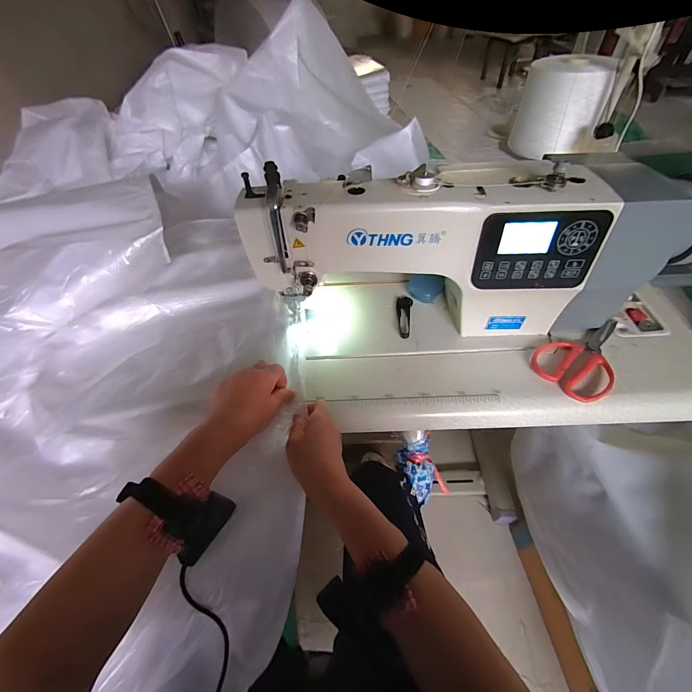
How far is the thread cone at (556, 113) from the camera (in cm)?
69.3
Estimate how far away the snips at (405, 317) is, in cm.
59.0
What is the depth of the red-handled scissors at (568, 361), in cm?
51.9
